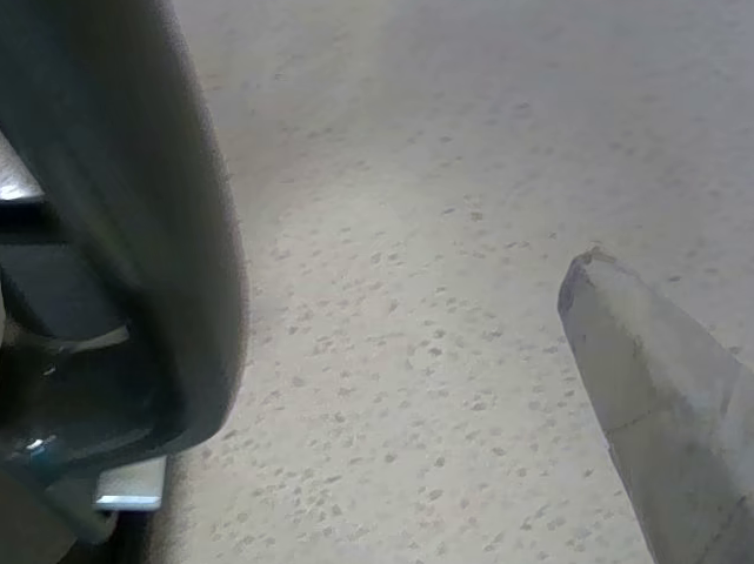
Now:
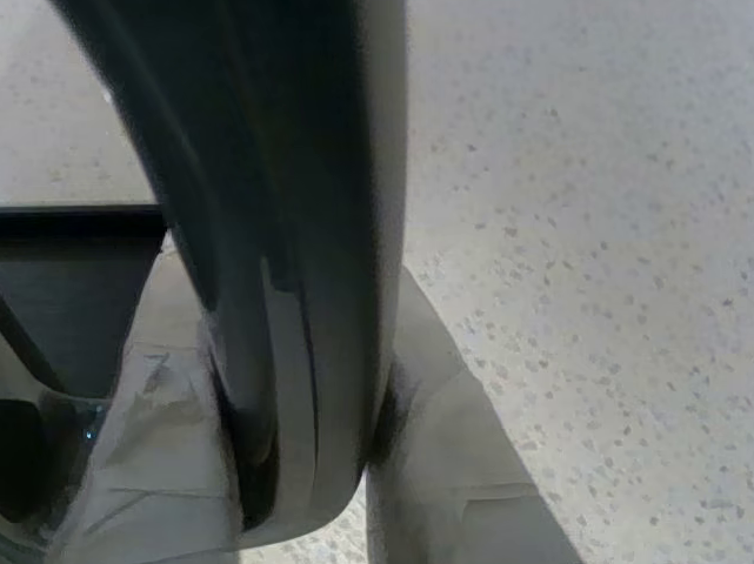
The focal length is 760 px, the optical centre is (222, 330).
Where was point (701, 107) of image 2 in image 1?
[665, 99]
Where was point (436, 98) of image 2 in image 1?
[417, 95]
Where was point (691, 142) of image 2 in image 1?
[652, 132]
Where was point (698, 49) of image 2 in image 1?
[667, 45]
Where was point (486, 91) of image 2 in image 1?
[463, 88]
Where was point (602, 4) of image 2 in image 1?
[579, 4]
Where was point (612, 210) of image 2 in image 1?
[572, 196]
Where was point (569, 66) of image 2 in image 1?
[543, 63]
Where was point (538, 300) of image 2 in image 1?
[497, 277]
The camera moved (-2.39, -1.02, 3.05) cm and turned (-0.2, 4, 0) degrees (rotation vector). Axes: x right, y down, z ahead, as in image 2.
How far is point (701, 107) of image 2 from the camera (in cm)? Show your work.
Match in image 1: (665, 99)
Lens distortion: small
Without the rotation = (665, 99) rotated by (0.2, -4, 0) degrees = (597, 105)
Parallax in x = 597 − 701 = -104 px
Pixels from centre = 597 − 222 = 375 px
Depth = (focal length × move right − pixels from centre × move ahead) / parallax = (760 × (-2.39) − 375 × 3.05) / (-104) = (-1816.4 − 1143.75) / (-104) = -2960.15 / (-104) = 28.5 cm
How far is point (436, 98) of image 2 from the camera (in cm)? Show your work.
Match in image 1: (417, 95)
Lens distortion: small
Without the rotation = (417, 95) rotated by (0.2, -4, 0) degrees = (362, 96)
Parallax in x = 362 − 436 = -74 px
Pixels from centre = 362 − 222 = 140 px
Depth = (focal length × move right − pixels from centre × move ahead) / parallax = (760 × (-2.39) − 140 × 3.05) / (-74) = (-1816.4 − 427) / (-74) = -2243.4 / (-74) = 30.3 cm
